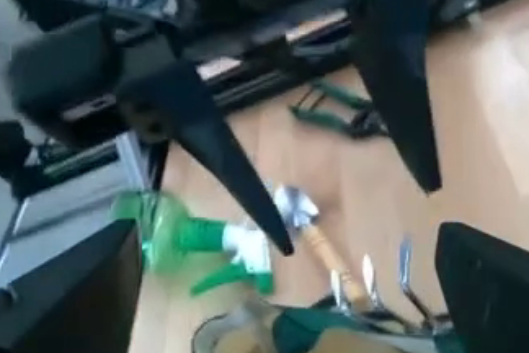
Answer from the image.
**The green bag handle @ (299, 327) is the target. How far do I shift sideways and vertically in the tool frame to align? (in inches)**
right 0.7, down 4.8

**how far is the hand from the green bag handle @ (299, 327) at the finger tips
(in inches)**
6.9

